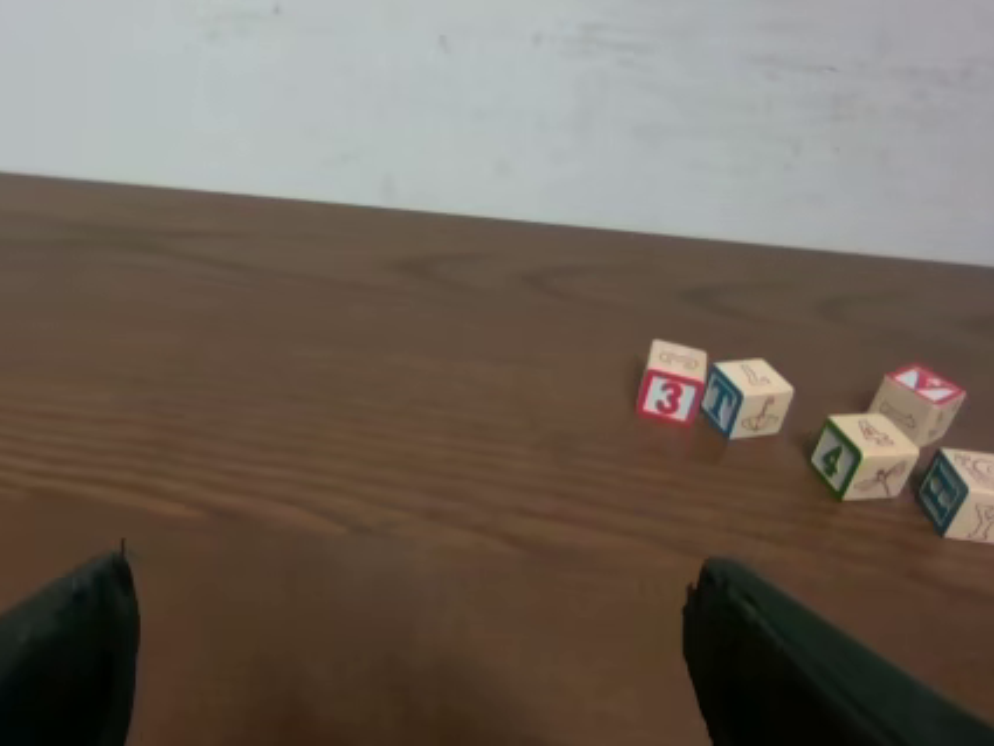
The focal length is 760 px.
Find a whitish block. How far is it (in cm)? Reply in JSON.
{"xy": [978, 499], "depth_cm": 32.7}
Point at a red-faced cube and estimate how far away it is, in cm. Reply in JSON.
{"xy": [672, 384], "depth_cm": 39.0}
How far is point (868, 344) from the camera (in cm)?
48.4
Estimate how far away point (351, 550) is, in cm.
31.5
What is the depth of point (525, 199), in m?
0.601
